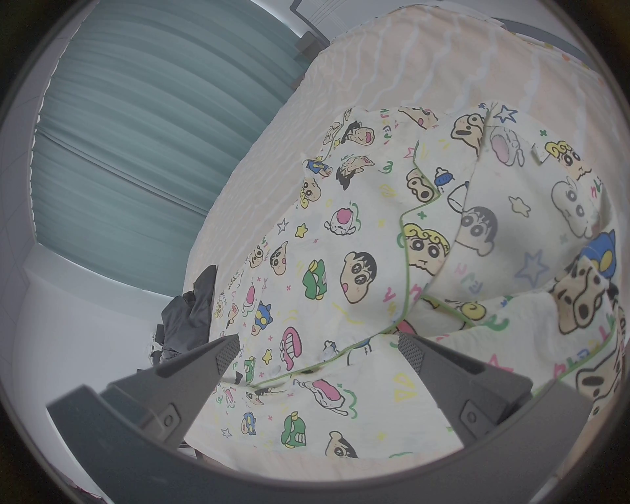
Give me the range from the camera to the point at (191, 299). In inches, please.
22.5 in
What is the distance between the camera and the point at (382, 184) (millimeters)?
168 mm
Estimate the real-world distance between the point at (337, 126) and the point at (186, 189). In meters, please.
1.621 m
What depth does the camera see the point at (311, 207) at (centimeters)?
25.4 cm
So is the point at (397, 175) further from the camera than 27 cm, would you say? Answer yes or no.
no
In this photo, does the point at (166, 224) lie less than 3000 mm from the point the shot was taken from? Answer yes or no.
yes
